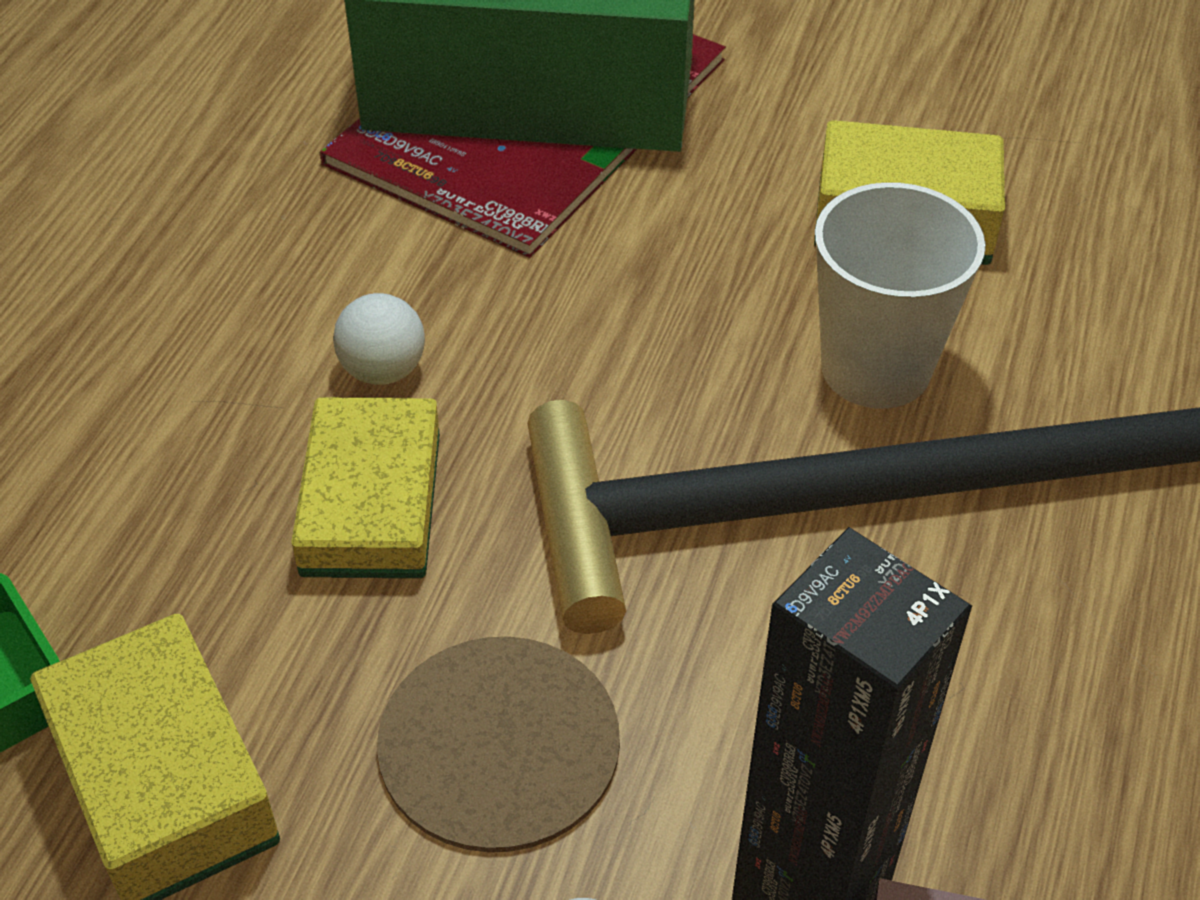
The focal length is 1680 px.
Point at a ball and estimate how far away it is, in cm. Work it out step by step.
Pixel: (378, 339)
Endpoints: (358, 298), (399, 379)
Apparent size = sqrt((399 - 358)**2 + (379 - 298)**2) = 91 px
Actual size ~ 4.2 cm
Distance = focal length * actual size / apparent size = 1680 * 4.2 / 91 = 77.5 cm
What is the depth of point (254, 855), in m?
0.64
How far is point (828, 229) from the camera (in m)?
0.76
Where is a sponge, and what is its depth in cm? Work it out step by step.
Pixel: (367, 489)
Endpoints: (301, 481), (433, 494)
Apparent size = sqrt((433 - 301)**2 + (494 - 481)**2) = 133 px
Actual size ~ 5.8 cm
Distance = focal length * actual size / apparent size = 1680 * 5.8 / 133 = 73.3 cm
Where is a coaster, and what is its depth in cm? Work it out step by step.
Pixel: (498, 744)
Endpoints: (377, 744), (619, 744)
Apparent size = 619 - 377 = 242 px
Actual size ~ 9.6 cm
Distance = focal length * actual size / apparent size = 1680 * 9.6 / 242 = 66.6 cm
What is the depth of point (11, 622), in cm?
70.5
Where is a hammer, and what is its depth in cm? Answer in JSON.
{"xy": [803, 485], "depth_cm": 73.0}
